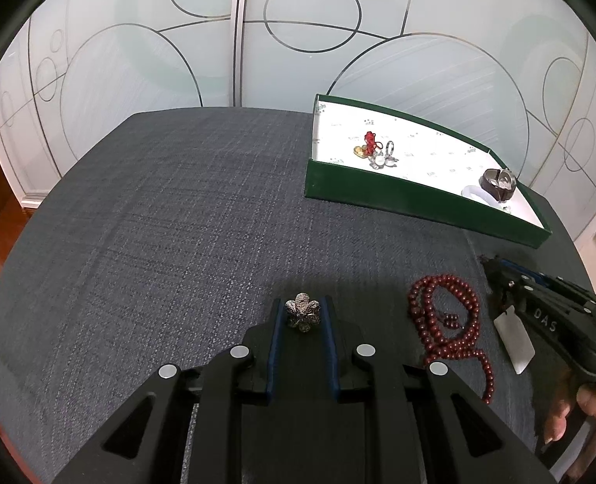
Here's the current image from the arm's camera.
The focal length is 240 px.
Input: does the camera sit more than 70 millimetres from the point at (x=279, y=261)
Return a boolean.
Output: True
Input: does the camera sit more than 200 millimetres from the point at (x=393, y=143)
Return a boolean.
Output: True
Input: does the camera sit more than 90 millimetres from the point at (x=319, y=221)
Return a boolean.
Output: True
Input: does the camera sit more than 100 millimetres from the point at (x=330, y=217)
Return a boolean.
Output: True
